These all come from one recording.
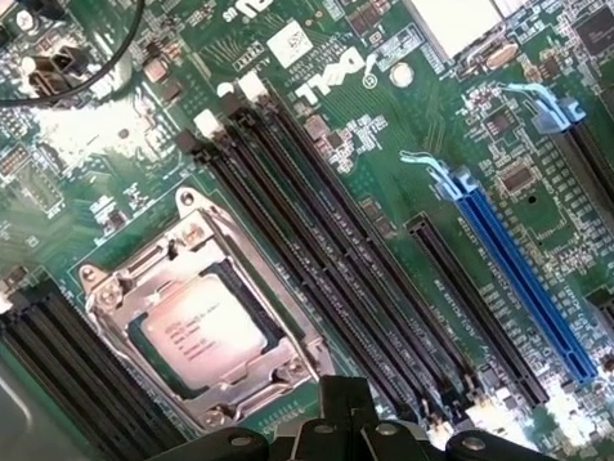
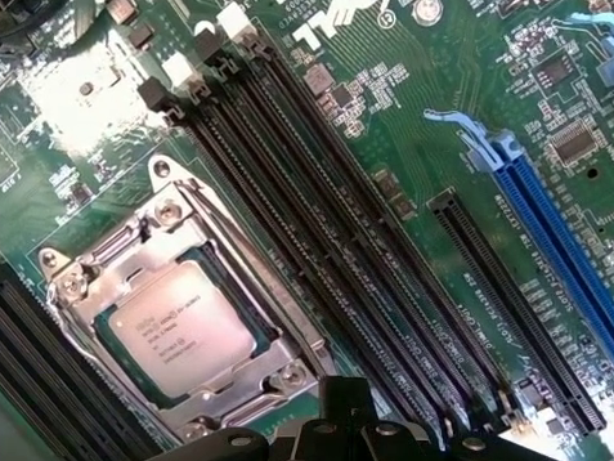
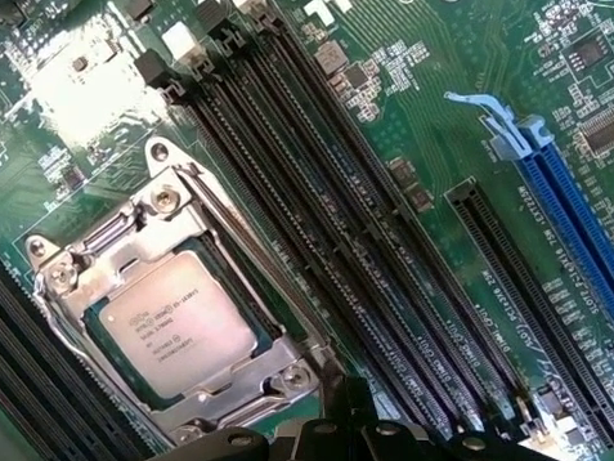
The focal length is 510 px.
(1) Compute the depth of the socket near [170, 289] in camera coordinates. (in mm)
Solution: The depth is 159 mm.
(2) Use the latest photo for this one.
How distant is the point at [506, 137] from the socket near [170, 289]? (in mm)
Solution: Best guess: 106 mm.
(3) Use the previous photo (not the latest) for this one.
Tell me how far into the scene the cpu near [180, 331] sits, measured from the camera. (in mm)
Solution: Depth: 173 mm.
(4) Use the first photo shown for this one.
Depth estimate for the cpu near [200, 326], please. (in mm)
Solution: It's 207 mm away.
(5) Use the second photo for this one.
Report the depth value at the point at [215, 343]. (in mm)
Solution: Maybe 172 mm.
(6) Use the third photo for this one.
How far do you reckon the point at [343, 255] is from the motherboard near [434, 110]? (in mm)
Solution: 49 mm
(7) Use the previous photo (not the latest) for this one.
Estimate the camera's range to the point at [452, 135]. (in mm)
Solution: Its depth is about 153 mm.
